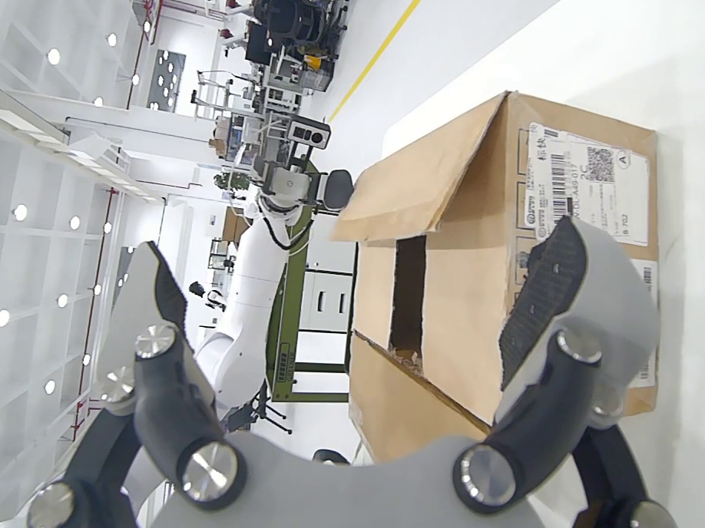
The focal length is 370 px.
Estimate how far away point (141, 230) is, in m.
6.817
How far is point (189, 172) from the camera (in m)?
6.498
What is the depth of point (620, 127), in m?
0.289
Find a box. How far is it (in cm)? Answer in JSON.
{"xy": [463, 262], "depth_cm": 28.5}
